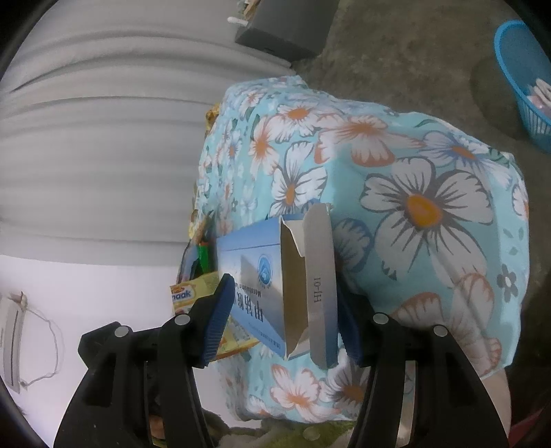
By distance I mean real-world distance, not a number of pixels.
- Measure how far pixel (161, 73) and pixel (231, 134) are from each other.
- 92.1 centimetres
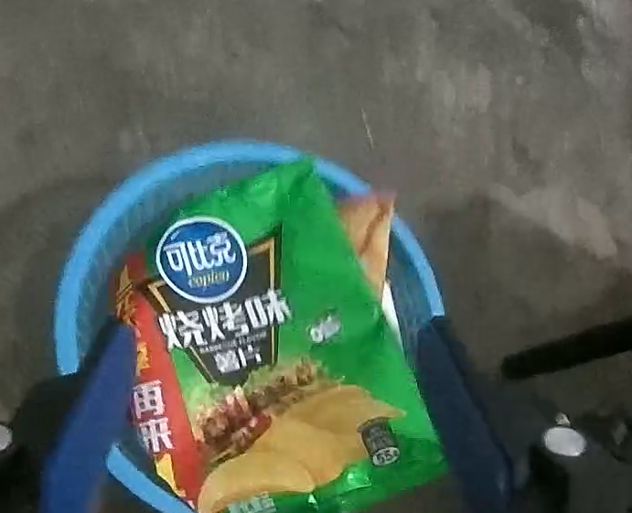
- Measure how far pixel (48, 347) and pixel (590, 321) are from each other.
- 69.8 centimetres
